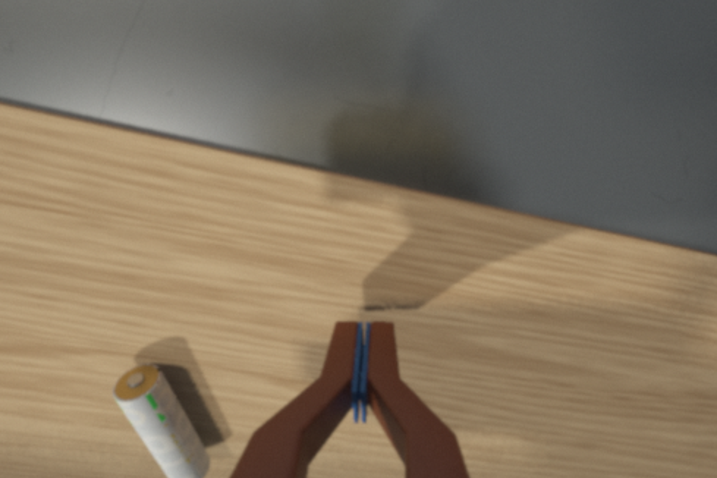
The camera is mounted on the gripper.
Query: Is the battery less than 200 mm from the gripper's fingertips? Return a boolean.
Result: True
